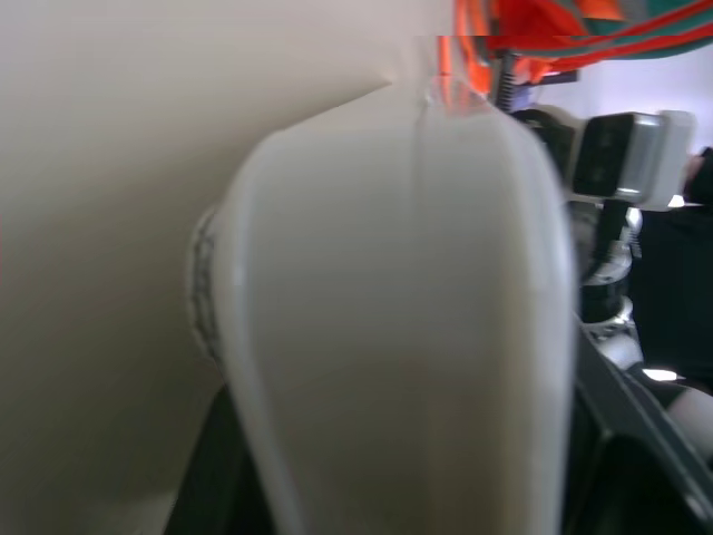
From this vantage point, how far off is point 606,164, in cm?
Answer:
23 cm.
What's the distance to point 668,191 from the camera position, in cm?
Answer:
22 cm.
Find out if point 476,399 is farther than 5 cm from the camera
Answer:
Yes.
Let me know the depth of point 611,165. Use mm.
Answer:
223 mm.
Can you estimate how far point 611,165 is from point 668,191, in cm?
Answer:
3 cm.
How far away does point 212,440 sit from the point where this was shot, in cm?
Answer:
6 cm.
